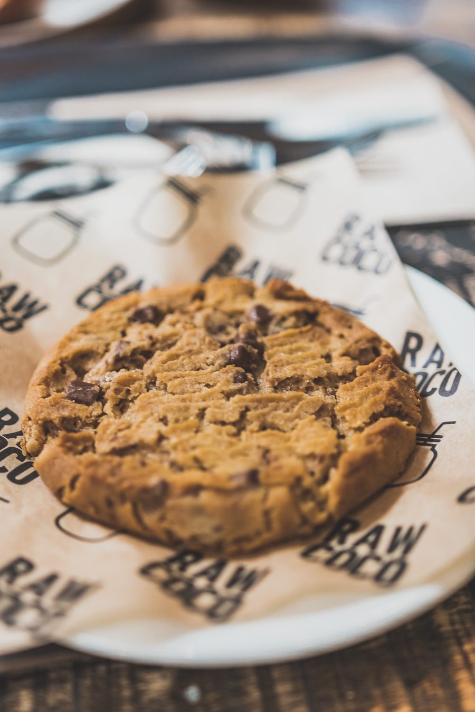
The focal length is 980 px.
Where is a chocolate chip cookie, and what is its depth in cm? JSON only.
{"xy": [219, 414], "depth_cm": 24.3}
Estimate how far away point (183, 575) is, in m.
0.216
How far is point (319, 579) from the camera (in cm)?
21.0
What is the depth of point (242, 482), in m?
0.224
